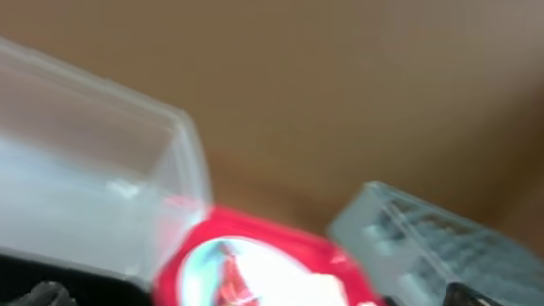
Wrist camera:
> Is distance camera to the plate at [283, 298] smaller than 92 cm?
Yes
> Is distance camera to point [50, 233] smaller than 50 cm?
Yes
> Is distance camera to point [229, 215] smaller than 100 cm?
Yes
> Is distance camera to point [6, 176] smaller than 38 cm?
Yes
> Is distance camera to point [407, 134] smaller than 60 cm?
No
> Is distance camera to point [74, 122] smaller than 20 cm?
No
